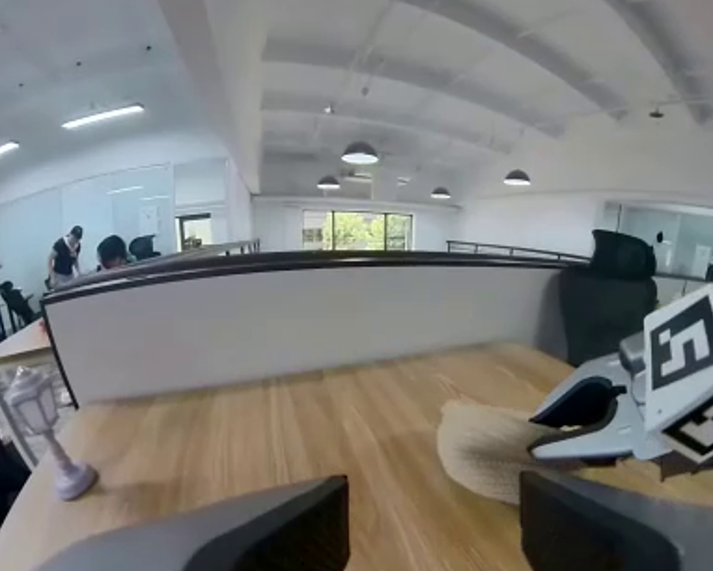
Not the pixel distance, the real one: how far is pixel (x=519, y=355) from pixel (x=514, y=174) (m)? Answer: 5.359m.
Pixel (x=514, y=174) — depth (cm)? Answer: 479.6cm.
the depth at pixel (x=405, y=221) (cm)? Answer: 635.2cm.
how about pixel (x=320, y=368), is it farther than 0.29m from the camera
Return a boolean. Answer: True
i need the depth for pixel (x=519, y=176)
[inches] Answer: 186.1in.
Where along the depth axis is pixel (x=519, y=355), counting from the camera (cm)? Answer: 68.9cm.
